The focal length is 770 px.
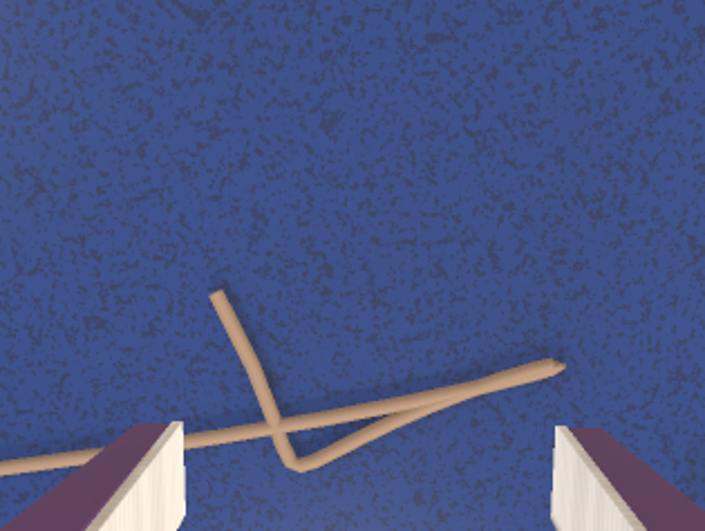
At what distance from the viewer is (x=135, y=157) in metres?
0.21

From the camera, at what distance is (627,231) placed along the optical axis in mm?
211

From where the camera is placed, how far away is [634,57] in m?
0.20

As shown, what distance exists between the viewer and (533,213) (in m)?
0.21

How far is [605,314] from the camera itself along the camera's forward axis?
215 mm

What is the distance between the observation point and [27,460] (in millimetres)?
224

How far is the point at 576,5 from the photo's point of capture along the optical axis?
7.94 inches

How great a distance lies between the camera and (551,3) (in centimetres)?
20.2

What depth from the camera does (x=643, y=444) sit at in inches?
8.71
